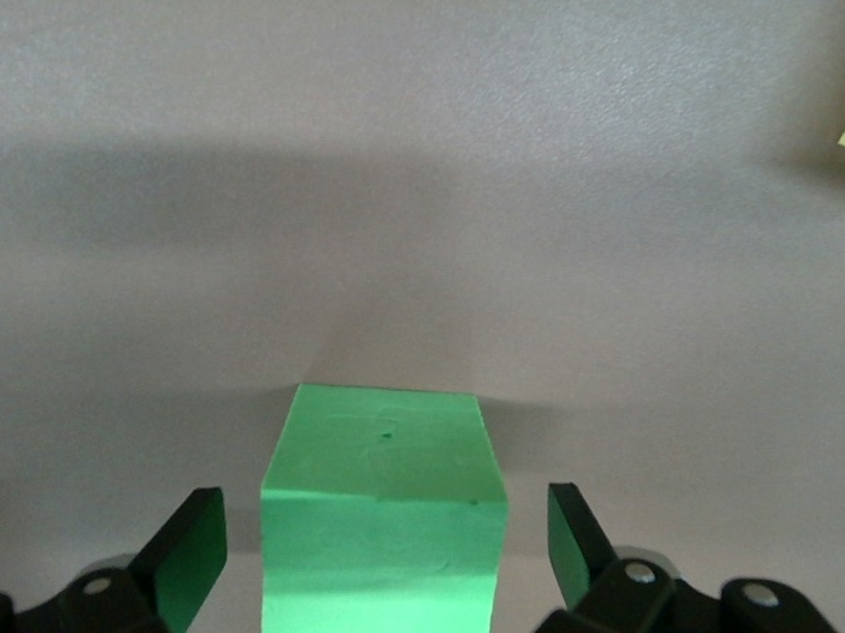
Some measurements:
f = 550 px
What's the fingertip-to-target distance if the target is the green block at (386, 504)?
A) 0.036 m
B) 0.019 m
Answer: A)
